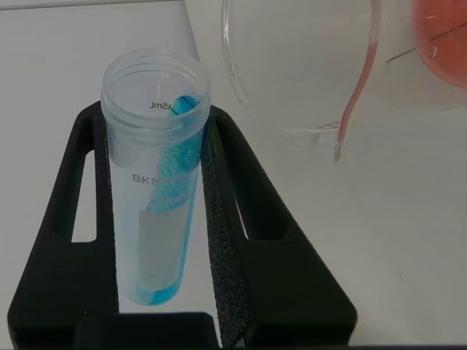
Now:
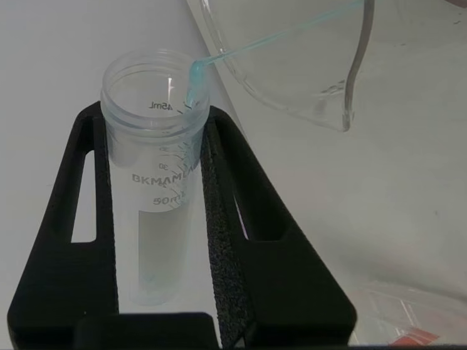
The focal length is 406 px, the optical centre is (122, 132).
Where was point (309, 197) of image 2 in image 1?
hidden
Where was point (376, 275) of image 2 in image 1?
hidden
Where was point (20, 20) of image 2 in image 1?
[40, 33]
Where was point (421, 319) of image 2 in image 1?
out of view
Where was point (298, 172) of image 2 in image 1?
hidden
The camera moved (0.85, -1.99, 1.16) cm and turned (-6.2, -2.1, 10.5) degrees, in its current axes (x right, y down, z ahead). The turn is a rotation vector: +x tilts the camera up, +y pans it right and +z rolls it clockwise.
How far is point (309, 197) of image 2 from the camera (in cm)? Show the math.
Same point in image 1: hidden, so can't triangulate
Estimated depth ≈ 34.4 cm
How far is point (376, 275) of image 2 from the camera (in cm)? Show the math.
Same point in image 1: hidden, so can't triangulate
Estimated depth ≈ 29.3 cm
